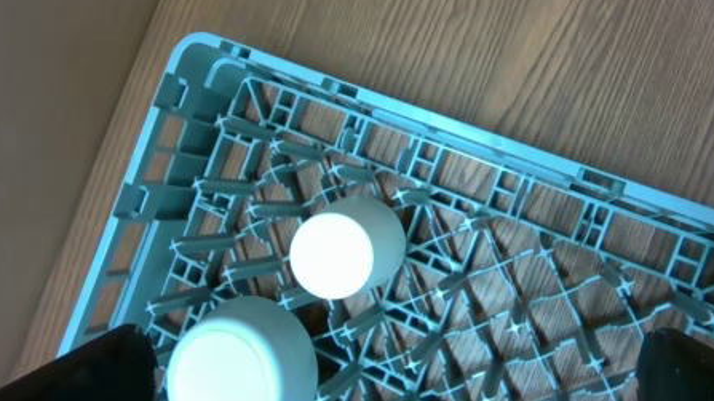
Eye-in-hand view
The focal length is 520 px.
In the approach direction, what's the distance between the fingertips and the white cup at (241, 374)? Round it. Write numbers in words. Twenty-one centimetres.
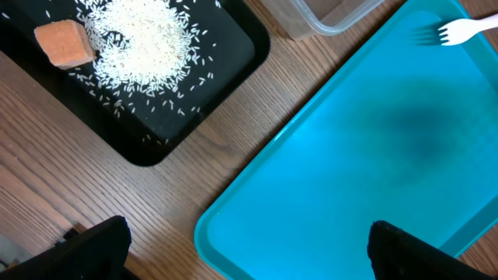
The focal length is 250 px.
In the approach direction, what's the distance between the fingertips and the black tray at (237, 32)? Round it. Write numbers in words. Twenty-two centimetres.
